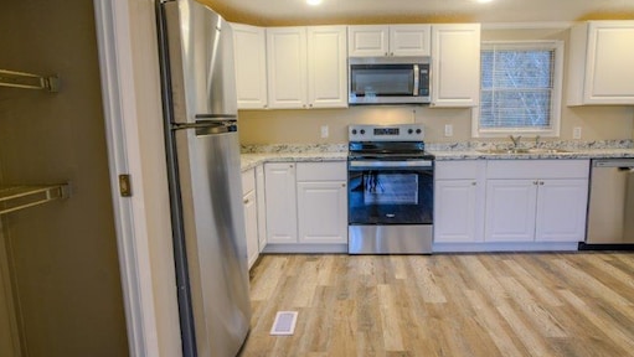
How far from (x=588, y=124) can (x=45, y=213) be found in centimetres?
451

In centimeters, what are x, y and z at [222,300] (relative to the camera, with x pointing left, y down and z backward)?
(46, 60, -188)

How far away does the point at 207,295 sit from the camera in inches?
69.2

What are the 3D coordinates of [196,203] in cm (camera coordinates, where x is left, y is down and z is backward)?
(51, 11, -167)

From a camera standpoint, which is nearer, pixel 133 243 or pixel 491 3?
pixel 133 243

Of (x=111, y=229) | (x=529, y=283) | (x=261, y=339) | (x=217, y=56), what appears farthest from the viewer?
(x=529, y=283)

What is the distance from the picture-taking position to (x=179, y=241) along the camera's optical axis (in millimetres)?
1668

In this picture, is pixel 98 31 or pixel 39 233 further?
pixel 39 233

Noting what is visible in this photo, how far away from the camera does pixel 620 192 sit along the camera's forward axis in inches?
129

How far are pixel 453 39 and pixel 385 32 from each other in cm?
63

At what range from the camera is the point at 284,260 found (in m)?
3.48

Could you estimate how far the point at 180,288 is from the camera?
5.57 ft

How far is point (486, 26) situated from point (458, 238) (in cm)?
212

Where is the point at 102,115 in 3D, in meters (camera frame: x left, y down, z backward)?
(0.81, -0.24, -1.49)

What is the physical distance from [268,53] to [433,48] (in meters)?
1.53

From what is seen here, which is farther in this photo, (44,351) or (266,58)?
(266,58)

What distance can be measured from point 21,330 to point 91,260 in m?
0.42

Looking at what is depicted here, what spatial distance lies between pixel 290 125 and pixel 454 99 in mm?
1654

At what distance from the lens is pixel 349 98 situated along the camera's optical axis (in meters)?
3.58

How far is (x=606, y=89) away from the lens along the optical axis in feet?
11.4

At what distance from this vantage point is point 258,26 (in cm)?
375

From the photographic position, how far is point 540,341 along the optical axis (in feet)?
6.78

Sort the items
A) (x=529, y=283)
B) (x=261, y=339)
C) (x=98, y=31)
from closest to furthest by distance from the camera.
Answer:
(x=98, y=31) → (x=261, y=339) → (x=529, y=283)
